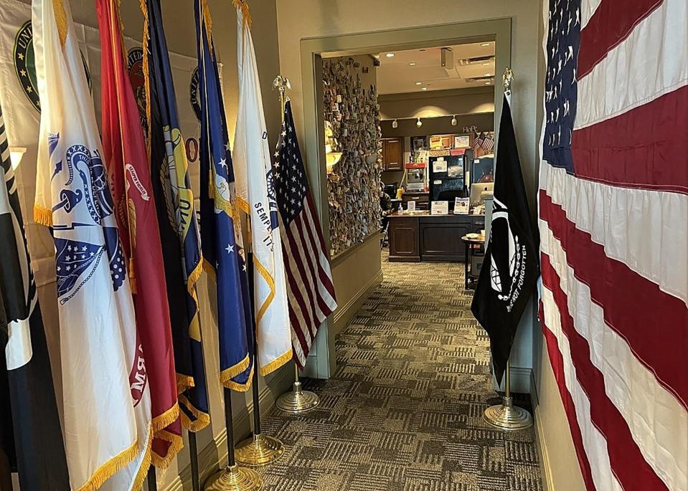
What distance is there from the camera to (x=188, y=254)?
1975 millimetres

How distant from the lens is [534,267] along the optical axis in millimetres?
2793

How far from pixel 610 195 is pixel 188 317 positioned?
1.55 metres

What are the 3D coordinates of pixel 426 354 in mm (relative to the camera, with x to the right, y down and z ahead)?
(681, 900, 4340)

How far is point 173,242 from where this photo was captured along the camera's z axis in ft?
6.42

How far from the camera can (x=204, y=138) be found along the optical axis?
221cm

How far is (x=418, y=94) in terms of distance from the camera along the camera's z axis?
11117 mm

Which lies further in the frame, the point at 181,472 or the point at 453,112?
the point at 453,112

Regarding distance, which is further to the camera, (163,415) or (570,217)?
(163,415)

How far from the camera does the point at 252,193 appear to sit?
2502 mm

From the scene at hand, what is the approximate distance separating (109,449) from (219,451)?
1354 millimetres

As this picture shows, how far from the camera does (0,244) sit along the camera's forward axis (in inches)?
47.8

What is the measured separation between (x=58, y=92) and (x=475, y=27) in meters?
2.54

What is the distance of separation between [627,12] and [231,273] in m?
1.77

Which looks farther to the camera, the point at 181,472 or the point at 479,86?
the point at 479,86

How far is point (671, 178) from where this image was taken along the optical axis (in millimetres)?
655

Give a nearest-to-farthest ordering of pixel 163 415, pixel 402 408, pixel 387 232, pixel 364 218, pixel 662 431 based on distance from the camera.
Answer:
1. pixel 662 431
2. pixel 163 415
3. pixel 402 408
4. pixel 364 218
5. pixel 387 232

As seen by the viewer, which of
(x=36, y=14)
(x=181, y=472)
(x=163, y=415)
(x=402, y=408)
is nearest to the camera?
(x=36, y=14)

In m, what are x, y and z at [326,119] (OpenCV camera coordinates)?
(-0.15, -1.11, 4.62)

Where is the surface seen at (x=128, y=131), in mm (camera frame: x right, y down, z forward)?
(-692, -367, 1692)

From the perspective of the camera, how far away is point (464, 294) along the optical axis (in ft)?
20.3

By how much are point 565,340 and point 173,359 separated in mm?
1266

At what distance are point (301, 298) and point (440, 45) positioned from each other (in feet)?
6.06
